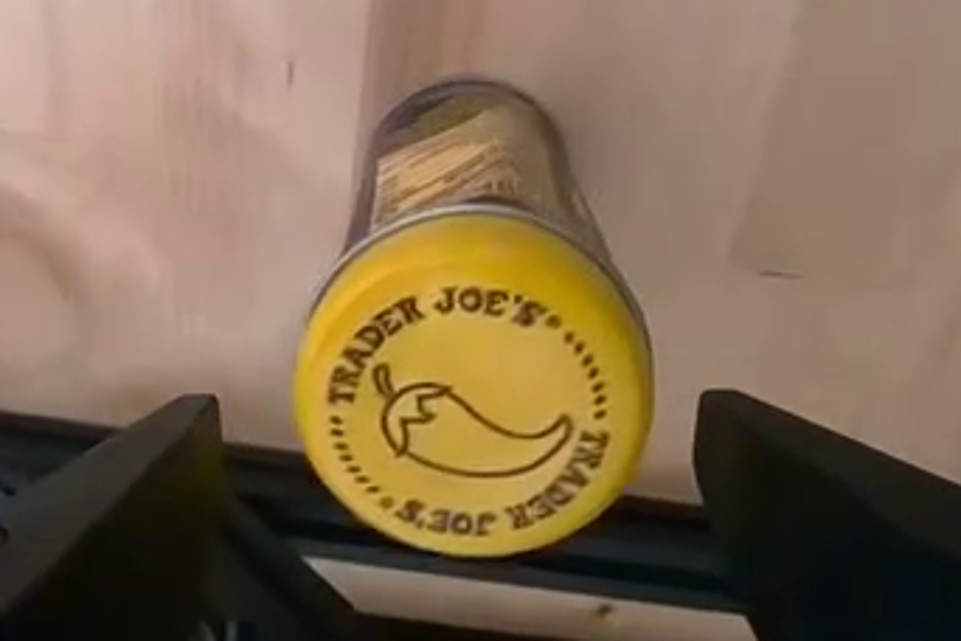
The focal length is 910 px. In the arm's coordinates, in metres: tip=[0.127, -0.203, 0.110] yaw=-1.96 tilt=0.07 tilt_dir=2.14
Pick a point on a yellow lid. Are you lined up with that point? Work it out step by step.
Yellow lid: pixel (476, 364)
Where the gripper would land: (442, 385)
Gap right in the picture ≈ 0.004 m
Gap up in the picture ≈ 0.003 m
Picture right, in the arm's axes = (cos(yaw), sin(yaw)) = (cos(-1.96), sin(-1.96)) = (-0.379, -0.925)
Picture up, in the arm's axes = (-sin(yaw), cos(yaw)) = (0.925, -0.379)
Move = gap right × picture right + gap up × picture up = 0.004 × (-0.379, -0.925) + 0.003 × (0.925, -0.379) = (0.001, -0.005) m
New position = tip + move = (0.127, -0.203) + (0.001, -0.005) = (0.128, -0.208) m
Length of the move = √(0.001² + (-0.005)²) = 0.005 m
Lined up (within 0.02 m)? 0.005 < 0.02, so yes
